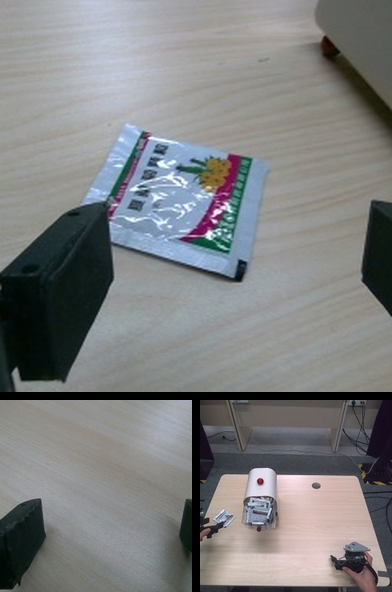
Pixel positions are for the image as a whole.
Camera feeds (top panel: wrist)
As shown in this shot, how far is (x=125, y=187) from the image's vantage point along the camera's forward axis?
17.9cm

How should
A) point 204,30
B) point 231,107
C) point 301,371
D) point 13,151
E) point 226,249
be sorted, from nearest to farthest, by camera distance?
point 301,371, point 226,249, point 13,151, point 231,107, point 204,30

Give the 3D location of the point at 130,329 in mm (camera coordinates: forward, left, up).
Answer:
(145, 27, -54)

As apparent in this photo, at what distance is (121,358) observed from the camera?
13.9cm

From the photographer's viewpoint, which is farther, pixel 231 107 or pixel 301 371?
pixel 231 107

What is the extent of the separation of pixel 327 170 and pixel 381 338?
0.302ft

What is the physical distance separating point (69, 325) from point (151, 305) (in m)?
0.08

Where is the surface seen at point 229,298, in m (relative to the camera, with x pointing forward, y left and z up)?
(0.155, -0.015, -0.045)

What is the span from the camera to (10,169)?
18.4 centimetres

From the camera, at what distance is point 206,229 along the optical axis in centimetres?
16.7

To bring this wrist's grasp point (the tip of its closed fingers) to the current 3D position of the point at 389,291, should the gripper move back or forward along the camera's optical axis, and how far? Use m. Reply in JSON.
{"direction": "back", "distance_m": 0.028}

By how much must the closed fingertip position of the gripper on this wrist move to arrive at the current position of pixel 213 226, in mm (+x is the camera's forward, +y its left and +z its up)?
(55, 6, -7)

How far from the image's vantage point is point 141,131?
20.1cm

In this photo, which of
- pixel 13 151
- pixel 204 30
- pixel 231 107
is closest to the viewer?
pixel 13 151

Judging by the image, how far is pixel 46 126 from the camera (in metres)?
0.20

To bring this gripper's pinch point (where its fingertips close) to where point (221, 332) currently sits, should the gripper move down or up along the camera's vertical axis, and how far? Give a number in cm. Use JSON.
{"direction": "down", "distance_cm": 4.9}

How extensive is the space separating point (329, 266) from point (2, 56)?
0.23 metres

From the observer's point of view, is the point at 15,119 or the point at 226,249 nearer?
the point at 226,249

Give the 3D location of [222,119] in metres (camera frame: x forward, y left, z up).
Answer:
(0.216, -0.017, 0.046)

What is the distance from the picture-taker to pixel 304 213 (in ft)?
0.60

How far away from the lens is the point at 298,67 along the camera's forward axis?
252mm

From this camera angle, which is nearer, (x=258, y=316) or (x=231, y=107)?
(x=258, y=316)

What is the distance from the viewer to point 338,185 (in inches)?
7.69

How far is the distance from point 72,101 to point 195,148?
0.08 metres

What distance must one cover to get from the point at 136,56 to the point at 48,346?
21.5 cm

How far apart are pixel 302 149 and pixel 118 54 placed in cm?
13.9

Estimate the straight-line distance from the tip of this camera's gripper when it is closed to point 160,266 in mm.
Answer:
62
